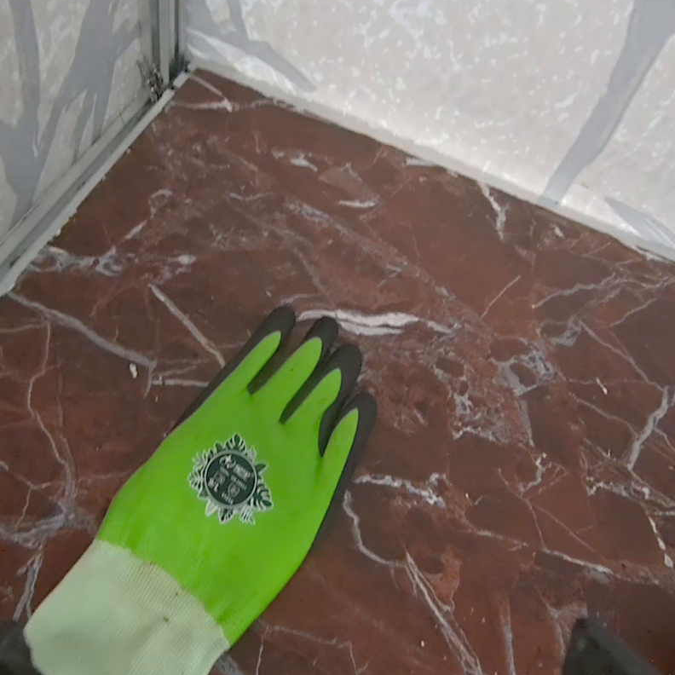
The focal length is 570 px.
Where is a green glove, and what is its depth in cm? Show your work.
Location: (194, 554)
Edge pixels: (135, 473), (282, 587)
Span in the image = √((282 - 135)² + (587 - 473)²) = 186 px
True span ≈ 9.3 cm
Depth = focal length × true span / span in the image = 570 × 9.3 / 186 = 28.5 cm
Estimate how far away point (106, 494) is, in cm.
31.2
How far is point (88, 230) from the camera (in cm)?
40.5
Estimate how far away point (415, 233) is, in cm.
46.2
